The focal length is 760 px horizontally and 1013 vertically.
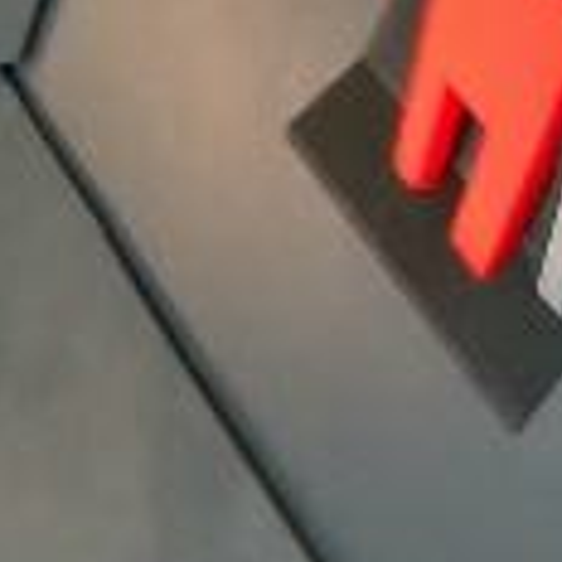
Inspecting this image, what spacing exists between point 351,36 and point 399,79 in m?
0.030

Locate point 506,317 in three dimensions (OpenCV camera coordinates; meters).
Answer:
(0.079, 0.010, 0.261)

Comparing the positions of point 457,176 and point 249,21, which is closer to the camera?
point 457,176

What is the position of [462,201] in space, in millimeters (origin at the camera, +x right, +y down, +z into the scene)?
(62, -20, 253)

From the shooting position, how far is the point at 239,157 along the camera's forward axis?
351 mm

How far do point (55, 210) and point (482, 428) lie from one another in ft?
0.782

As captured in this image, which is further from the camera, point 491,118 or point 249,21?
point 249,21

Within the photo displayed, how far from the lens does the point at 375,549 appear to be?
1.099 feet

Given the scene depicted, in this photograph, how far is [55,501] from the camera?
0.363 meters

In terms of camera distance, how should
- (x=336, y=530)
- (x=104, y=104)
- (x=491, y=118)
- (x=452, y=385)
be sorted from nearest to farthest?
(x=491, y=118) → (x=452, y=385) → (x=336, y=530) → (x=104, y=104)

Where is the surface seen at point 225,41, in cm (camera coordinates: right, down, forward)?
(-2.5, -8.3, 34.6)

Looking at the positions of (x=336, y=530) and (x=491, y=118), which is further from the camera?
(x=336, y=530)

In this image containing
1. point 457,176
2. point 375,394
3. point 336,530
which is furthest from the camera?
point 336,530

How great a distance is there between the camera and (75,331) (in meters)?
0.387

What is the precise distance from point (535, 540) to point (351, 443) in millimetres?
84

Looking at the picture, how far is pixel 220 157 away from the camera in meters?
0.357

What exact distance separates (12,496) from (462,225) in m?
0.233

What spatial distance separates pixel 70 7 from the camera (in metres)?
0.405

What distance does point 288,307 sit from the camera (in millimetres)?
345

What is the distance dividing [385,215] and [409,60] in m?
0.048

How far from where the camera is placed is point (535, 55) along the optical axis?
195mm

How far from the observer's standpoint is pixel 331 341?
33.3 cm

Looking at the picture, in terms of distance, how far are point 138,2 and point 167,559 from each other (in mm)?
199
